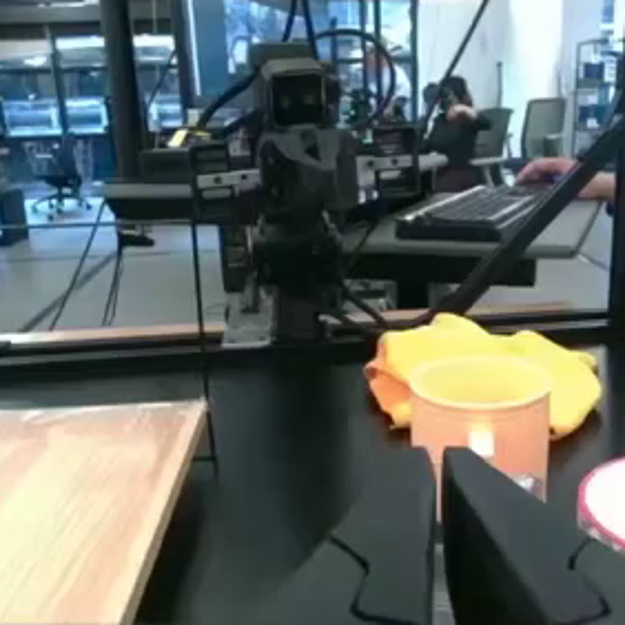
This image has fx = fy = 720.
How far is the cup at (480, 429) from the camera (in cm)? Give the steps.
Actual size ~ 8.1 cm
Opposite edges: (410, 432), (548, 427)
Size in pixels = sqrt((548 - 410)**2 + (432 - 427)**2) = 138 px
Distance = focal length * actual size / size in pixels = 720 * 8.1 / 138 = 42.3 cm
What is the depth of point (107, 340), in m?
0.811
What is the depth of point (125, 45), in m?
1.187
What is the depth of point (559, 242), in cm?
100.2
